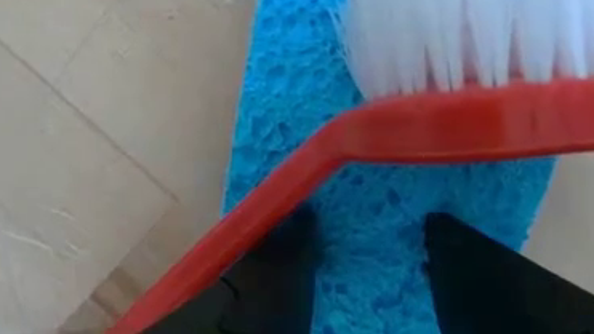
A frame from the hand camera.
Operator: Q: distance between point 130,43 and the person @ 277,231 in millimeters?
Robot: Not in this picture
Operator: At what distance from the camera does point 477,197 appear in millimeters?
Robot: 106 millimeters
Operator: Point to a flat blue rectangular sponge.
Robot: 369,238
